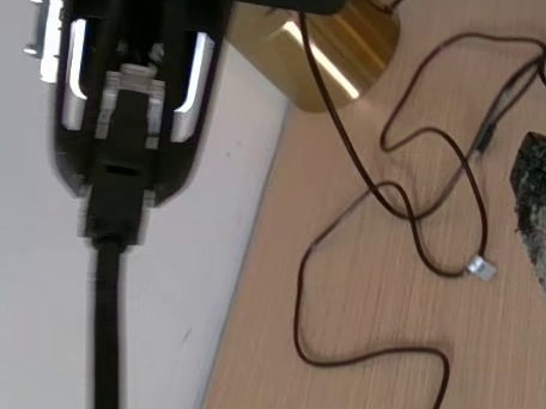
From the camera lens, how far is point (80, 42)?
16.0cm

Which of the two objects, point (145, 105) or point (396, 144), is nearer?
point (145, 105)

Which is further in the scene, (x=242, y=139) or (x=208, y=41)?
(x=242, y=139)

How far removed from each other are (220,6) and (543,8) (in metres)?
0.460

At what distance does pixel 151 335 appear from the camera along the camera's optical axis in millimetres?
563

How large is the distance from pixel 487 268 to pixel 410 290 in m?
0.054

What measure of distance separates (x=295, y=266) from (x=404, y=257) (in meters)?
0.096

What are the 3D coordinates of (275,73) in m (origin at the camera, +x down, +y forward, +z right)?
(-0.109, 0.651, 0.000)

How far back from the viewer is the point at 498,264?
19.33 inches

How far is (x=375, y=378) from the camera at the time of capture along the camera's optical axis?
19.83 inches

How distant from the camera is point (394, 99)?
24.88 inches

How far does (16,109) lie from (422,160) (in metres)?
0.288

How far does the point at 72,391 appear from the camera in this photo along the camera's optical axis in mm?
505

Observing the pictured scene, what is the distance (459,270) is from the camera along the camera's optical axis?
0.505 m

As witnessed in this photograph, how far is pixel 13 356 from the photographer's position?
0.474m

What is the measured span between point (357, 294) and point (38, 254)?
8.59 inches

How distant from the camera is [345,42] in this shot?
2.076 feet

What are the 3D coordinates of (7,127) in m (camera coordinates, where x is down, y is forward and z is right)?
(-0.052, 0.499, -0.177)

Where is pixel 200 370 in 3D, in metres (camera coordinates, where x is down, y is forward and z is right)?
(0.126, 0.595, -0.057)

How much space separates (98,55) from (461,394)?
1.190 ft
